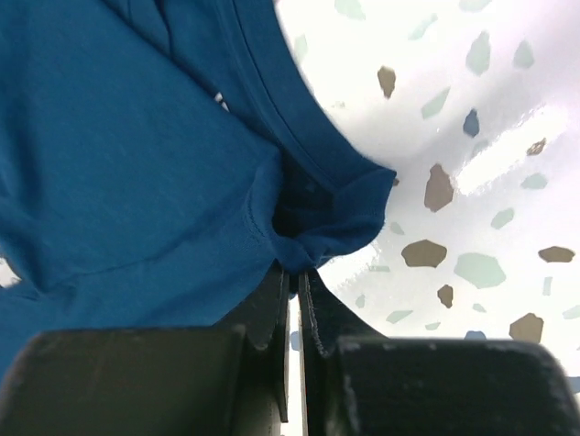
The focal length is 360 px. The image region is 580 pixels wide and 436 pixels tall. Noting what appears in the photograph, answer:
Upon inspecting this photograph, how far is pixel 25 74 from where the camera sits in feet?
0.668

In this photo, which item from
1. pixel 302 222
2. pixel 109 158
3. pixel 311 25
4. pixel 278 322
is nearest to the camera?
pixel 278 322

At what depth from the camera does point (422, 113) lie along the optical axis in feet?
0.517

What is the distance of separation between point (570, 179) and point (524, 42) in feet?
0.196

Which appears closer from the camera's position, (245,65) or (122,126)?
(245,65)

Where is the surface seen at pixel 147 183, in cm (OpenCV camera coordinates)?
(-8.1, -2.0, 20.6)

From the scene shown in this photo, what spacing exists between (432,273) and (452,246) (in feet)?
0.058

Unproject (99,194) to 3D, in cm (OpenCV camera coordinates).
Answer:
(-11.5, -1.4, 21.9)

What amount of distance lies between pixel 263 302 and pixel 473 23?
13.5 centimetres

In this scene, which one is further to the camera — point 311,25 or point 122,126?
point 122,126

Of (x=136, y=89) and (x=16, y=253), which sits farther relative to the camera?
(x=16, y=253)

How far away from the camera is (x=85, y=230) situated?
23.2cm

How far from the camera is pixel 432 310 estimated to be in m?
0.189

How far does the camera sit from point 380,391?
0.030m

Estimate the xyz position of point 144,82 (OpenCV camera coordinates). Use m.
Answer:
(-0.074, -0.069, 0.185)

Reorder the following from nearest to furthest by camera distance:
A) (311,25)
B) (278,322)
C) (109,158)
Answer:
(278,322) < (311,25) < (109,158)

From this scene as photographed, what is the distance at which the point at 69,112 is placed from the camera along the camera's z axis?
20.6cm

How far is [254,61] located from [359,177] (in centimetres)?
7.3

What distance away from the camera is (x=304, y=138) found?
0.566ft

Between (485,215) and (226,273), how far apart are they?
0.457 feet

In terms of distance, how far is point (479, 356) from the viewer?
0.104 ft

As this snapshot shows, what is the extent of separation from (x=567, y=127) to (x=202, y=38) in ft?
0.534

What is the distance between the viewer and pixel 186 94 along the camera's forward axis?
18.1cm
